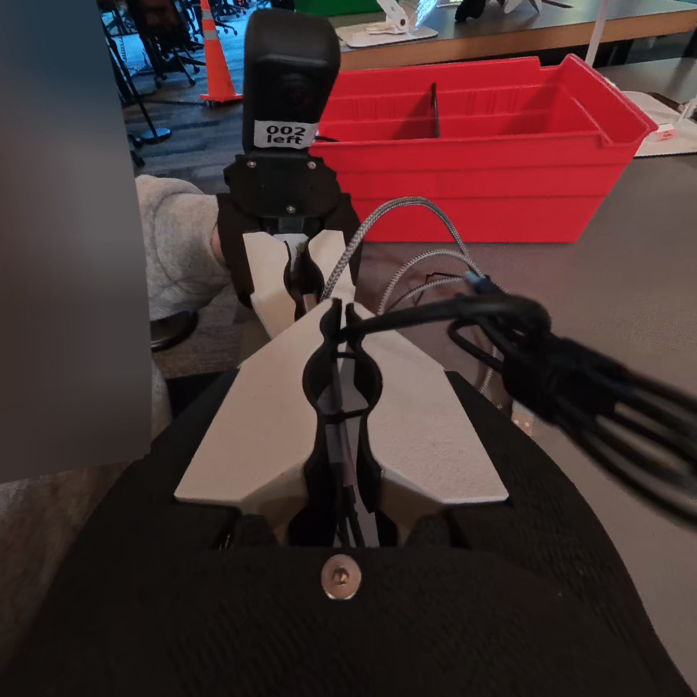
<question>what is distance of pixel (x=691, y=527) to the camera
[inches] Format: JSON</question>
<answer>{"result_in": 7.1}</answer>
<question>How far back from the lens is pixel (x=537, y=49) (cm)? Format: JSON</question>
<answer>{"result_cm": 60.9}</answer>
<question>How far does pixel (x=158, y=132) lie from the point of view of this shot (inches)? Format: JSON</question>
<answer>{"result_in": 104.4}</answer>
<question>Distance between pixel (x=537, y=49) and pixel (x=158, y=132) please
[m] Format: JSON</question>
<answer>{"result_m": 2.987}</answer>
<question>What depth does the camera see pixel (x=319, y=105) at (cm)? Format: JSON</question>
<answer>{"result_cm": 18.6}</answer>
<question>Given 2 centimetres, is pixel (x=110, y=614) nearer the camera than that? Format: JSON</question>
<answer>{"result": false}</answer>
